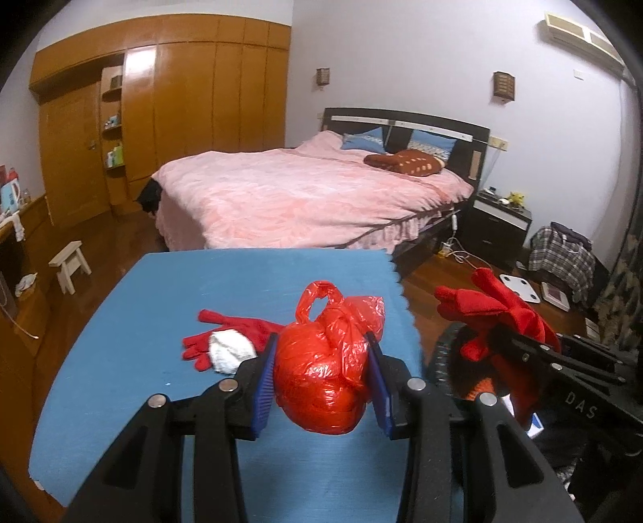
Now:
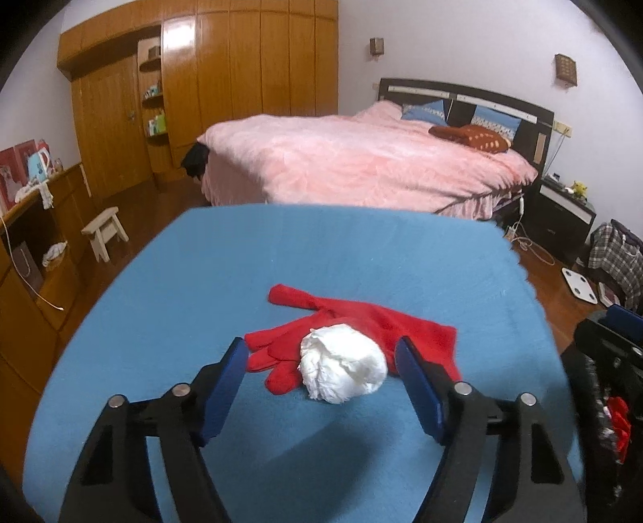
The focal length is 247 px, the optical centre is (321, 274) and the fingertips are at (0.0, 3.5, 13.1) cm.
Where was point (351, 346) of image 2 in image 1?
[232, 340]
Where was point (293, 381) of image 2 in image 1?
[208, 363]
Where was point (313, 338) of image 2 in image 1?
[213, 336]
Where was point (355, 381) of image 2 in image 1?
[236, 359]
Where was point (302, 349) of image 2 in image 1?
[209, 343]
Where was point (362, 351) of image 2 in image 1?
[238, 342]
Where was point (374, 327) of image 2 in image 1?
[255, 332]
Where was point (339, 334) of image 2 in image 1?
[227, 334]
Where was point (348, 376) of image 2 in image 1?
[232, 356]
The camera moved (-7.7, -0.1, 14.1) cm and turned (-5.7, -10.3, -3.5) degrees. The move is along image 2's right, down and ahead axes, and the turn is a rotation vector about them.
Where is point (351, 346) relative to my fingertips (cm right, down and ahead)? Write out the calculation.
Match in image 1: (232, 340)
Lens distortion: too large to triangulate
Depth ≈ 15.0 cm
Right of the camera ≈ 1.9 cm
Down from the camera ≈ 4.6 cm
From the fingertips = (right, down, depth) - fingertips = (1.9, 4.6, 15.0) - (0.0, 3.5, 13.1) = (1.9, 1.1, 1.9) cm
Between the fingers? no
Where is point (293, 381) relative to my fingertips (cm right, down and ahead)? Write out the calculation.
Match in image 1: (208, 363)
Lens distortion: too large to triangulate
Depth ≈ 16.7 cm
Right of the camera ≈ -2.1 cm
Down from the camera ≈ 7.8 cm
From the fingertips = (right, down, depth) - fingertips = (-2.1, 7.8, 16.7) - (0.0, 3.5, 13.1) = (-2.1, 4.3, 3.6) cm
Between the fingers? no
